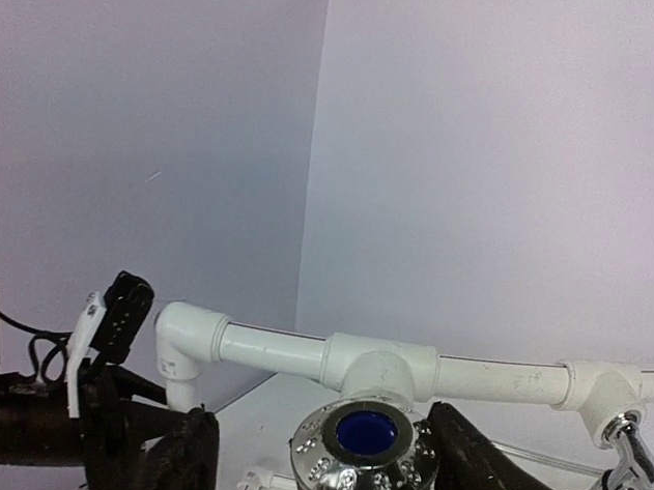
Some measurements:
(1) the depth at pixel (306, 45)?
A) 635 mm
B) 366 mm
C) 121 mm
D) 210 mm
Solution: A) 635 mm
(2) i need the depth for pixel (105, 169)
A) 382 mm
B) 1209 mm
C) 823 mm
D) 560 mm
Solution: A) 382 mm
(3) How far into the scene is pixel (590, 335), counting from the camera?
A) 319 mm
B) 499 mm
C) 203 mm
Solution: B) 499 mm
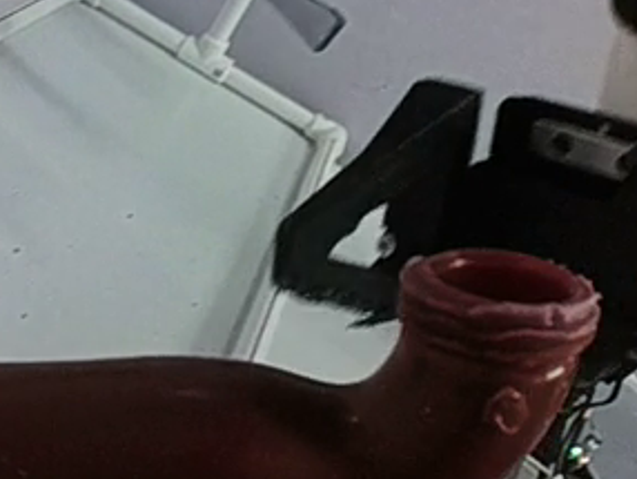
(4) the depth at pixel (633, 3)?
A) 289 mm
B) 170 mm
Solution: B) 170 mm
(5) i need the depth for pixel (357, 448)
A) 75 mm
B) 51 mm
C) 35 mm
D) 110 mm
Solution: A) 75 mm
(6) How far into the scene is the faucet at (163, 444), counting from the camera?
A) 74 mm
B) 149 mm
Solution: A) 74 mm
